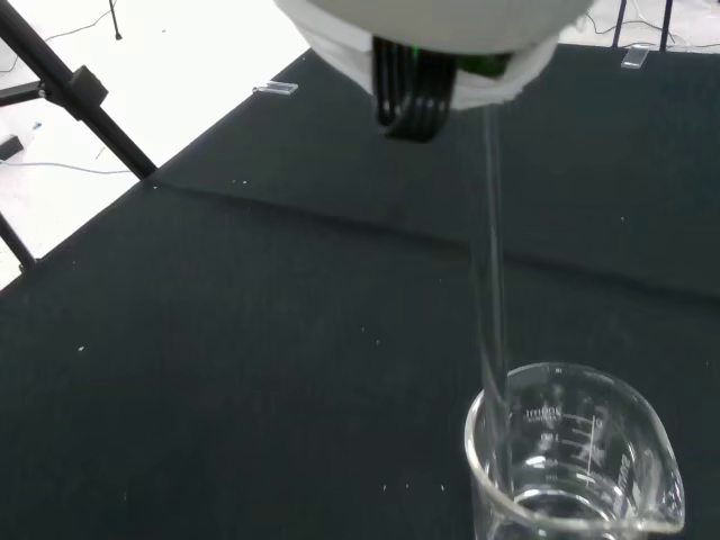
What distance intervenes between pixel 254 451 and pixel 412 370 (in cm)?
9.9

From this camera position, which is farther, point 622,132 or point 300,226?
point 622,132

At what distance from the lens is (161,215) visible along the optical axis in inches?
21.88

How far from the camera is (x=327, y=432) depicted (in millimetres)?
371

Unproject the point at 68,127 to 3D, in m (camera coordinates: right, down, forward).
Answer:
(-0.996, -0.485, 2.341)

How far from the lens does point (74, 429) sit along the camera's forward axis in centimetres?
39.6

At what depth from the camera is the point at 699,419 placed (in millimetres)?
349

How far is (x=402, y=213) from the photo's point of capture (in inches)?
20.29

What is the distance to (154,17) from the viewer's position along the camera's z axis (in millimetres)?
3085

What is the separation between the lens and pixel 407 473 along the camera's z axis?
0.346 metres

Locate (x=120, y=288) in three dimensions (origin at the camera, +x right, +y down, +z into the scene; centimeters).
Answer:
(-17.2, 1.2, 49.0)

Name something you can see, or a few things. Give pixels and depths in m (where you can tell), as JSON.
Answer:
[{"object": "beaker", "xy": [576, 462]}, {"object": "rod", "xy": [491, 263], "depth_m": 0.452}]

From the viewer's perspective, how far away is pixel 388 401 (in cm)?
38.2

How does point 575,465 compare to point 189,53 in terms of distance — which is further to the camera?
point 189,53

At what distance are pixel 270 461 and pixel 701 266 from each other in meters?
0.287

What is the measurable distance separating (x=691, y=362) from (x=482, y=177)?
0.210m

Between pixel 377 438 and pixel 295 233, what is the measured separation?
0.198m

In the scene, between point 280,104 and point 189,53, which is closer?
point 280,104
